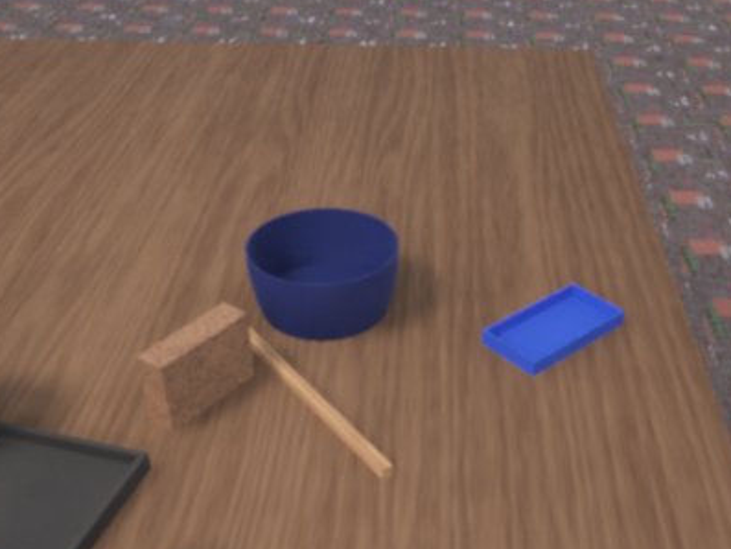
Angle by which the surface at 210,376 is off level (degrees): 90°
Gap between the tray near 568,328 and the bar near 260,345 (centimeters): 14 cm
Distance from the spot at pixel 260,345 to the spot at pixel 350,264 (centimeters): 13 cm
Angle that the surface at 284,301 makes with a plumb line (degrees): 5°
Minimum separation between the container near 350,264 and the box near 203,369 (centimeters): 4 cm
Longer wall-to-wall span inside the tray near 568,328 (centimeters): 10 cm
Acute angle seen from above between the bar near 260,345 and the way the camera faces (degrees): 33°
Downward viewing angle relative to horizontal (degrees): 32°
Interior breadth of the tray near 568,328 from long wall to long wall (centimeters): 5 cm
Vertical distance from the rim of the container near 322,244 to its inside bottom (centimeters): 5 cm
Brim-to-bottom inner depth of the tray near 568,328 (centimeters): 1 cm
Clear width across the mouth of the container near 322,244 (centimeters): 12 cm
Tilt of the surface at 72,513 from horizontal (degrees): 0°
